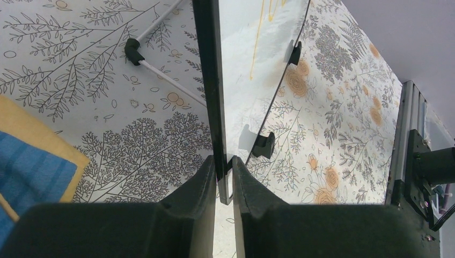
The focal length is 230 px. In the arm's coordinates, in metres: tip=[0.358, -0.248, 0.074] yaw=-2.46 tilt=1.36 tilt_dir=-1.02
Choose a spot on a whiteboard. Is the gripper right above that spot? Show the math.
Whiteboard: pixel (248, 81)
Going straight down, the gripper lands at: (225, 160)
Offset right in the picture ~ -0.013 m, after correcting for the viewing angle (in raw pixels, the point is right of the landing spot)
Offset up in the picture ~ 0.026 m
Picture right, in the arm's axes = (cos(yaw), sin(yaw)) = (cos(-2.46), sin(-2.46)) = (-0.777, -0.630)
Picture up, in the arm's axes = (-sin(yaw), cos(yaw)) = (0.630, -0.777)
Move = offset right * picture right + offset up * picture up = -0.013 * (-0.777, -0.630) + 0.026 * (0.630, -0.777) = (0.026, -0.012) m
New position = tip + move = (0.358, -0.248) + (0.026, -0.012) = (0.384, -0.260) m
Distance to move = sqrt(0.026**2 + (-0.012)**2) = 0.029 m
Lined up (within 0.02 m)? 0.029 >= 0.02, so no
